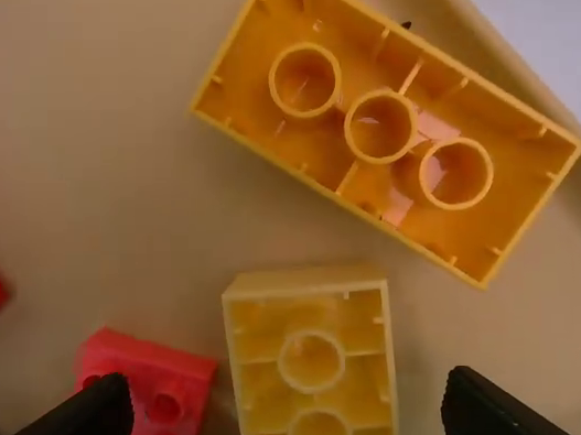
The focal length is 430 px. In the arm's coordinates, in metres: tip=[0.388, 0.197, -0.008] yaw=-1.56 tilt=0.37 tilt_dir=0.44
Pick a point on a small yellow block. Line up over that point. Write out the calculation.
Small yellow block: at (312, 382)
Going straight down, the gripper lands at: (288, 393)
Gap right in the image ≈ 0.006 m
Gap up in the image ≈ 0.008 m
Image right, in the arm's axes = (cos(yaw), sin(yaw)) = (cos(-1.56), sin(-1.56)) = (0.011, -1.000)
Image up, in the arm's axes = (-sin(yaw), cos(yaw)) = (1.000, 0.011)
Move = gap right × image right + gap up × image up = 0.006 × (0.011, -1.000) + 0.008 × (1.000, 0.011) = (0.008, -0.006) m
Target = tip + move = (0.388, 0.197) + (0.008, -0.006) = (0.396, 0.191) m
Distance to move = √(0.008² + (-0.006)²) = 0.010 m
Lined up already (within 0.02 m)? 0.010 < 0.02, so yes
